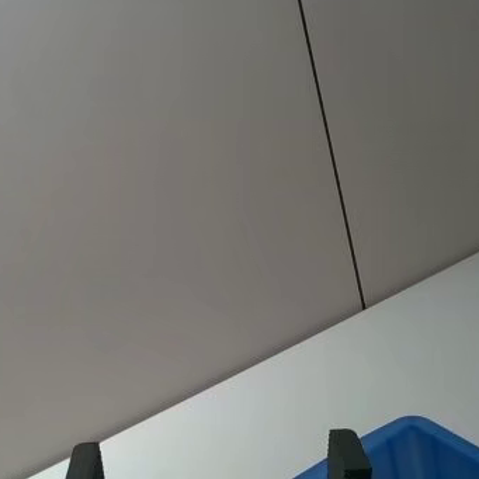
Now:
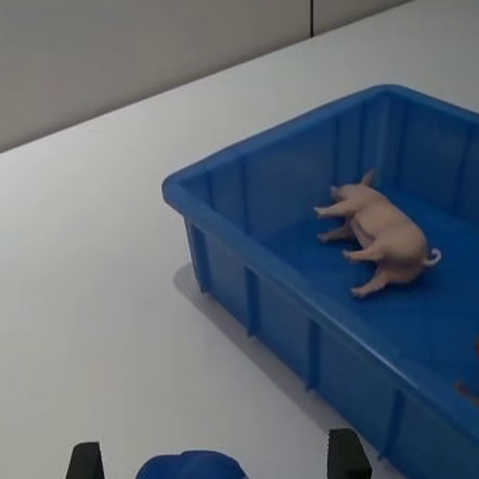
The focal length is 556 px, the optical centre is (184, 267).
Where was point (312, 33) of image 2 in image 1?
[364, 304]
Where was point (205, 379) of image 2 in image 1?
out of view
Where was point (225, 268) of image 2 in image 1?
out of view
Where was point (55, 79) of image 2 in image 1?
[119, 383]
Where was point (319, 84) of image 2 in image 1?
[370, 367]
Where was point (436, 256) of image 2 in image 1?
out of view
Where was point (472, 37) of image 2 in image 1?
out of view
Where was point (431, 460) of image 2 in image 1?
out of view
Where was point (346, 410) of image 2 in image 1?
out of view
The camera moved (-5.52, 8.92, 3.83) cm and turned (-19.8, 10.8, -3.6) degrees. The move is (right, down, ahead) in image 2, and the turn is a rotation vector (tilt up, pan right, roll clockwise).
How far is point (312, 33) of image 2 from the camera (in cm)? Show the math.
In image 1: (364, 304)
Lens distortion: small
Without the rotation = (364, 304) rotated by (19.8, -10.8, 3.6) degrees = (260, 118)
Parallax in y = 118 - 33 = 85 px
Pixels from centre = 118 - 267 = -149 px
Depth = (focal length * move down - pixels from centre * move ahead) / parallax = (556 * 8.92 - (-149) * 3.83) / 85 = (4959.52 - (-570.67)) / 85 = 5530.19 / 85 = 65.1 cm
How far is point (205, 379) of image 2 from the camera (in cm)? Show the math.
In image 1: out of view, so can't triangulate
Estimated depth ~ 28.3 cm
